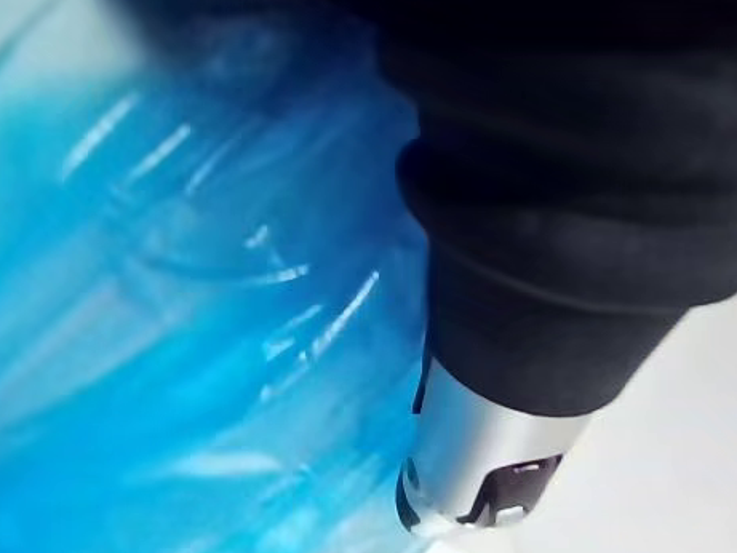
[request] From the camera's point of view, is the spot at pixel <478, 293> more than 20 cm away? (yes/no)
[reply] No.
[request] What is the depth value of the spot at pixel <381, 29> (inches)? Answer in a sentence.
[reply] The z-distance from the camera to the spot at pixel <381, 29> is 3.3 in.
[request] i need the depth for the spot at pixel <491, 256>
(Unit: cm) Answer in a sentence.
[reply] Seen from the camera, the spot at pixel <491, 256> lies at a depth of 8.8 cm.
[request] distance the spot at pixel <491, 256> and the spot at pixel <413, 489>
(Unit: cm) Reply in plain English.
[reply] Straight-line distance, the spot at pixel <491, 256> to the spot at pixel <413, 489>: 15.2 cm.
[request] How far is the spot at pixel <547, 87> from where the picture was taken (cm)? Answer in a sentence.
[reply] The distance between the lens and the spot at pixel <547, 87> is 7.0 cm.
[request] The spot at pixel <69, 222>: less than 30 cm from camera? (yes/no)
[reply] Yes.
